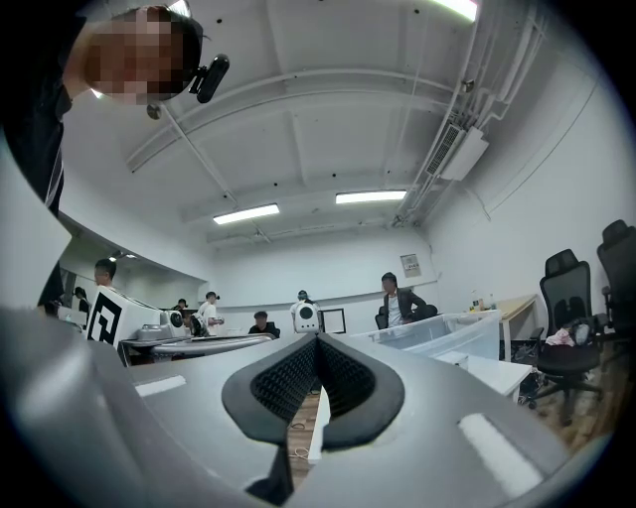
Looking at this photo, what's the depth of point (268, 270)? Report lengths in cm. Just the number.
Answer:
348.2
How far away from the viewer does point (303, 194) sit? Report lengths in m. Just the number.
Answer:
2.533
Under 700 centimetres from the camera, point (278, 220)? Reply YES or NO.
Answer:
YES
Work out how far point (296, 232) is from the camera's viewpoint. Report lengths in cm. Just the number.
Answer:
356.1
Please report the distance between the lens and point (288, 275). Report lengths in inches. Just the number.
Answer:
134.1
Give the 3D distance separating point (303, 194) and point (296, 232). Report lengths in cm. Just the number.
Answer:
117.7
